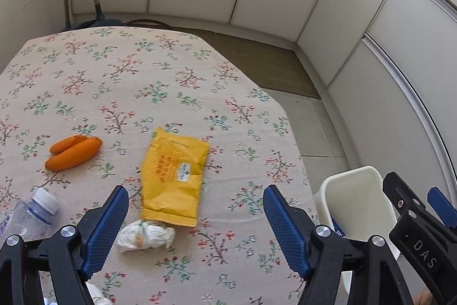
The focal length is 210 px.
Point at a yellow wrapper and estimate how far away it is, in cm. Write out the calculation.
Position in the image: (175, 160)
Edge pixels: (141, 172), (201, 181)
Span in the image = sqrt((201 - 141)^2 + (181 - 172)^2) = 61 px
Physical span ≈ 7.2 cm
Distance = focal length * physical span / span in the image = 210 * 7.2 / 61 = 24.8 cm
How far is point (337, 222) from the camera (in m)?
0.439
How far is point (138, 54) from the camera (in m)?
0.377
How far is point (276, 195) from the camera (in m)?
0.099
